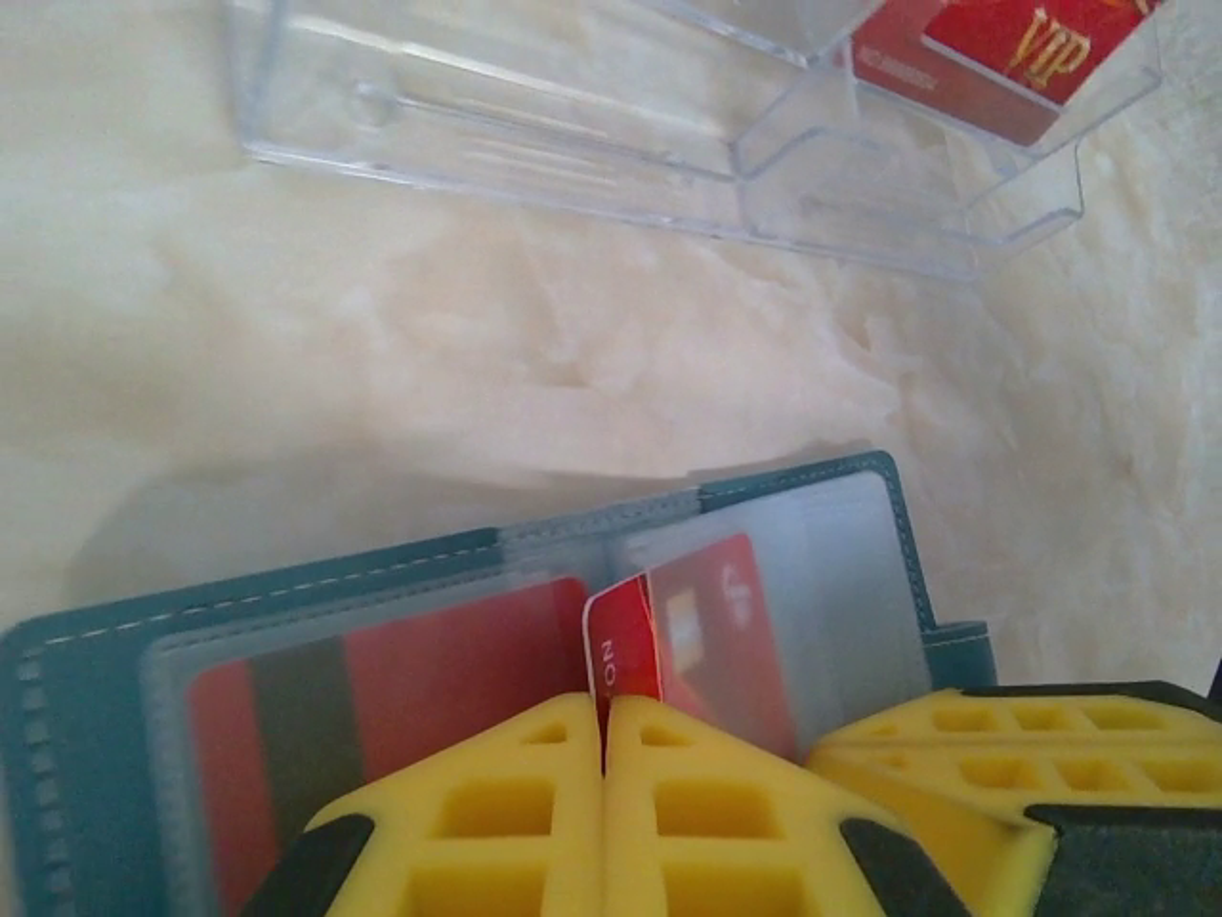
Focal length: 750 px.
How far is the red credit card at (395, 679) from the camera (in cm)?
9.2
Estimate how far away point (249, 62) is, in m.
0.104
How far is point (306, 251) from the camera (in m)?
0.104
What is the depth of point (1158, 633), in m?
0.252
